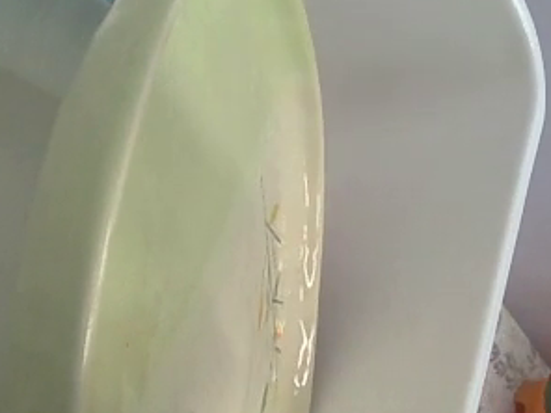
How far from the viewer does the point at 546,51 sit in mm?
442

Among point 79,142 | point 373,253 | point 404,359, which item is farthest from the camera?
point 373,253

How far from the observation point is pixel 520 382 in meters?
0.67

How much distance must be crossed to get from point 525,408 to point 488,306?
16.68 inches

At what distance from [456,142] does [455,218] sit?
0.144ft

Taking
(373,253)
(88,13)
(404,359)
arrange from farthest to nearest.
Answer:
(373,253) > (404,359) > (88,13)

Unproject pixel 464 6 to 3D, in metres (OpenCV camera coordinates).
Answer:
(0.084, -0.087, 0.328)

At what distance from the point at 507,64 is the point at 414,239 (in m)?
0.09

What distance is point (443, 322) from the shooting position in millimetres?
282

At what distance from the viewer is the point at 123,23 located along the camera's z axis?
12.2 centimetres

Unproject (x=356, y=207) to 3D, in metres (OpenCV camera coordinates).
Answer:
(0.039, 0.001, 0.349)

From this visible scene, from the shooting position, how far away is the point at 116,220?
0.10m

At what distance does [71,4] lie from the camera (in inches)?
7.84

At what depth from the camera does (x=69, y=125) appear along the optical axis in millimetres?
109

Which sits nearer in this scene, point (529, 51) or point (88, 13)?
point (88, 13)

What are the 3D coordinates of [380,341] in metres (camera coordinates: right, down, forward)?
(0.043, 0.055, 0.293)

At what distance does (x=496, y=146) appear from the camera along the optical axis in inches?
12.77

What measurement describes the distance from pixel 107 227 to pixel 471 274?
0.22 meters

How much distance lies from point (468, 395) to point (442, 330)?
3.1 centimetres

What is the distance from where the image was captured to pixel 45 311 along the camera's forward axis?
3.74 inches

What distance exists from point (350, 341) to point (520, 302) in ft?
1.37

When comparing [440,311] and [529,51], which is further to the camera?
[529,51]
